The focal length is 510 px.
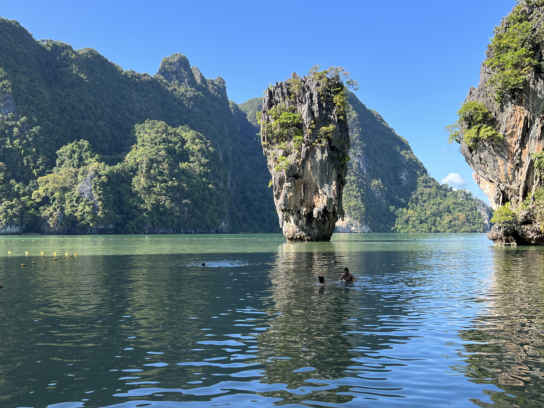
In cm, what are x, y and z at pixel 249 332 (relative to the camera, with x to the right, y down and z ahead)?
(-58, 339, 1323)

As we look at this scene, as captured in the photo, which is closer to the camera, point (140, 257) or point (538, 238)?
point (140, 257)

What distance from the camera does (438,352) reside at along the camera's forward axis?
1102 cm

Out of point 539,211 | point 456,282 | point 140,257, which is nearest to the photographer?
point 456,282

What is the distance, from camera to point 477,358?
34.4 ft

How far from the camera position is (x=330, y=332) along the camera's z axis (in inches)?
517

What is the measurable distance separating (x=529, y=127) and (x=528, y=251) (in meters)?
15.8

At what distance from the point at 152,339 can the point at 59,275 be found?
17.9 m

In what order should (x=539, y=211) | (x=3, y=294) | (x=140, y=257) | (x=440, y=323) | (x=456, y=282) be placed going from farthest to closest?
1. (x=539, y=211)
2. (x=140, y=257)
3. (x=456, y=282)
4. (x=3, y=294)
5. (x=440, y=323)

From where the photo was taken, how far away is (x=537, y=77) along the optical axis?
54.0 m

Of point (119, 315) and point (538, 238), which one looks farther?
point (538, 238)

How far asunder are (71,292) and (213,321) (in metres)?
8.85

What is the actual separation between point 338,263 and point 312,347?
2501 centimetres

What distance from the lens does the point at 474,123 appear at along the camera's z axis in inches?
2417

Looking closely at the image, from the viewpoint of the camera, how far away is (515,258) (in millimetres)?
38977

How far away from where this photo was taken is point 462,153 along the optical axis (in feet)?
216

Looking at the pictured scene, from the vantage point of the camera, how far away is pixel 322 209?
7251 centimetres

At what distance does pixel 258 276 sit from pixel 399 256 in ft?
70.7

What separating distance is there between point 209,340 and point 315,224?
208 ft

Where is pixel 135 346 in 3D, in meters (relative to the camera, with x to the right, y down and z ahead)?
(-3.18, 3.32, 11.64)

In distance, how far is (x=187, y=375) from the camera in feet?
30.7

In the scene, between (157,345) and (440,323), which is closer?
(157,345)

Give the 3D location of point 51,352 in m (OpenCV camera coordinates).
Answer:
(-4.86, 3.28, 10.96)
